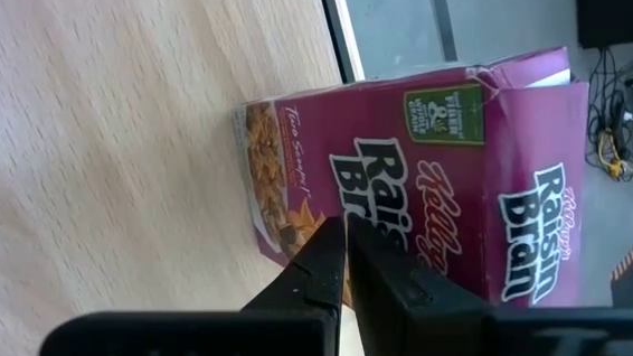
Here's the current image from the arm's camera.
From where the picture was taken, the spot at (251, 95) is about 17.1 cm away.
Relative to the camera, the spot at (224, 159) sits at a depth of 16.8 cm.
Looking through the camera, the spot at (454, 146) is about 7.7 cm away.
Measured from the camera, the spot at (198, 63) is 15.7 cm away.
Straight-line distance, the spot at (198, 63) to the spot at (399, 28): 130.9 cm.
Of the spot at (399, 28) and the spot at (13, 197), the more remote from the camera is the spot at (399, 28).
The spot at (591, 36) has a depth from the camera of 187.4 cm.
